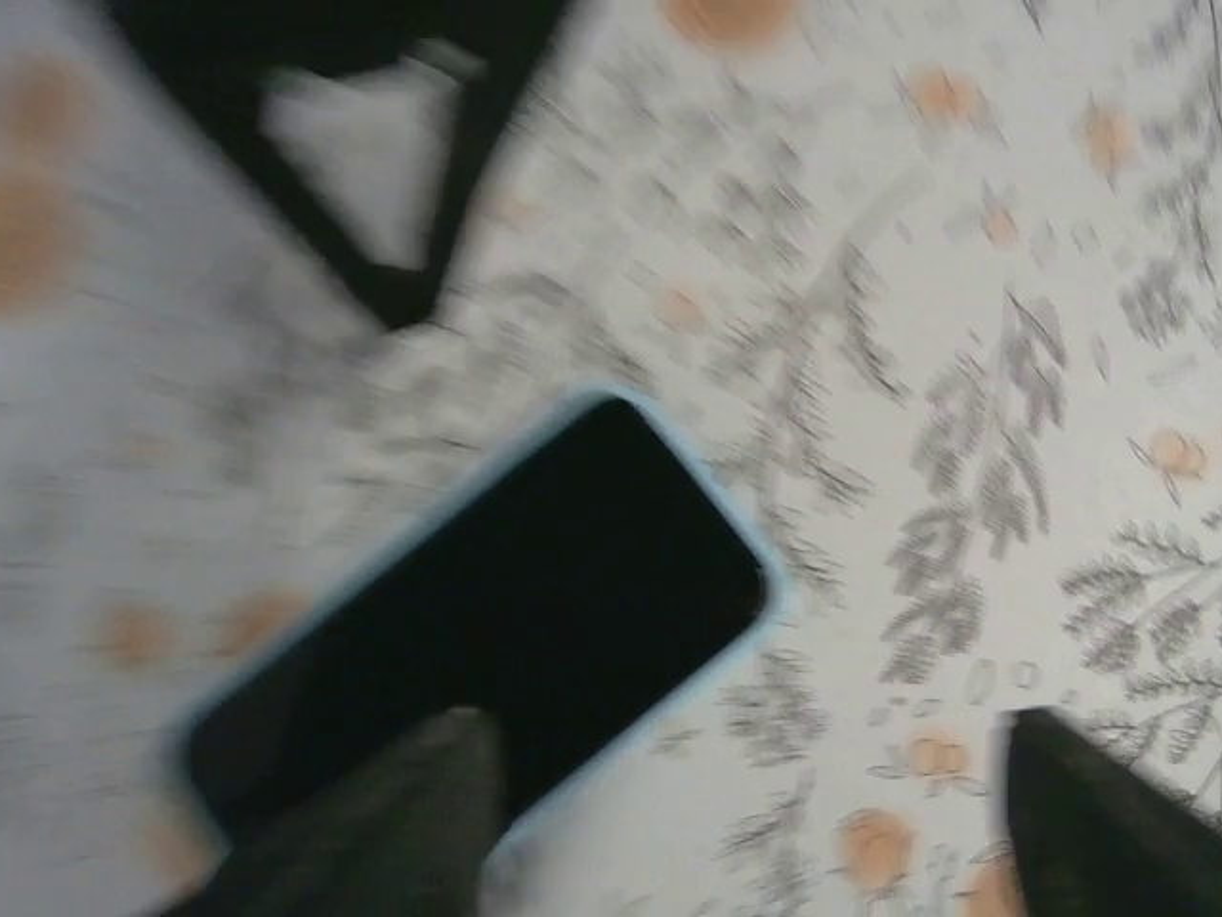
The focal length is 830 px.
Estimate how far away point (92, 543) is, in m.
0.219
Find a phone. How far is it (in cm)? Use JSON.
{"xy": [581, 577], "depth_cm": 20.2}
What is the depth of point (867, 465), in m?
0.215
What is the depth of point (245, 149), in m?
0.115
